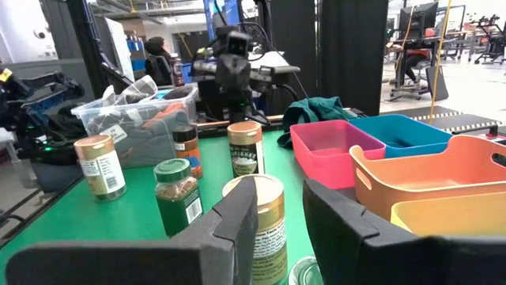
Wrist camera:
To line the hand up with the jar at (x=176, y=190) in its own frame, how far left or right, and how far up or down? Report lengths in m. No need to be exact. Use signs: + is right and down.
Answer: [-0.11, 0.11]
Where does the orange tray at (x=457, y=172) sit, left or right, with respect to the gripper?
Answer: right
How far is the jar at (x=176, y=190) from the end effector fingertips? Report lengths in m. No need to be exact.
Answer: 0.23
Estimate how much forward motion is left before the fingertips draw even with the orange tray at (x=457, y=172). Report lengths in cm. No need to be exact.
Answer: 27
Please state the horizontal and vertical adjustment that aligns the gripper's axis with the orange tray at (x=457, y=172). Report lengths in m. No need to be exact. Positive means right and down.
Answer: [0.31, 0.13]
